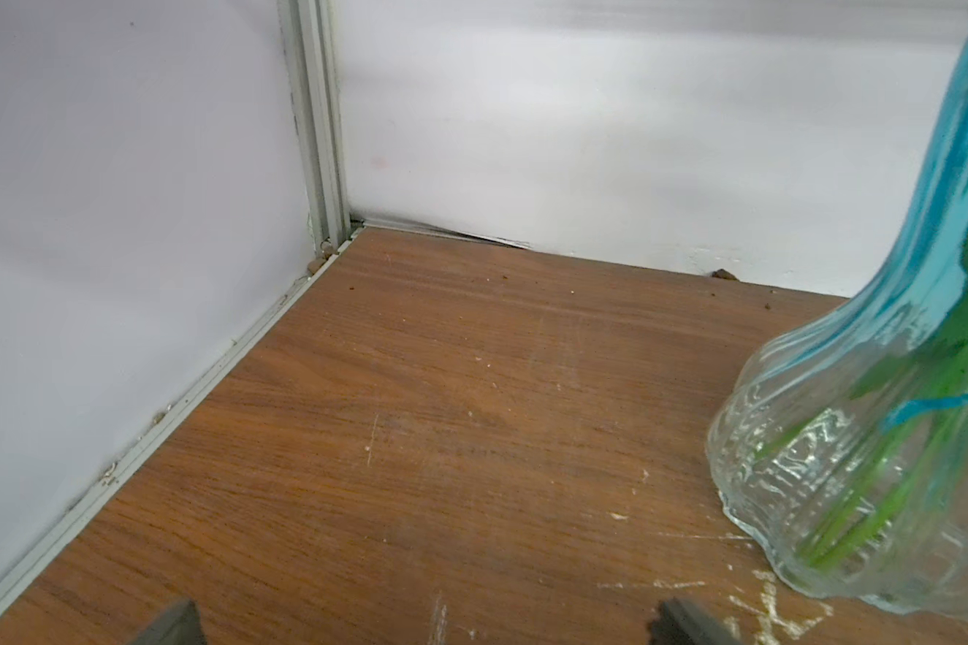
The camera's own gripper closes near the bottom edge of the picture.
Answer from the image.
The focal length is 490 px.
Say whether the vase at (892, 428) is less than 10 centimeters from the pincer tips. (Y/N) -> N.
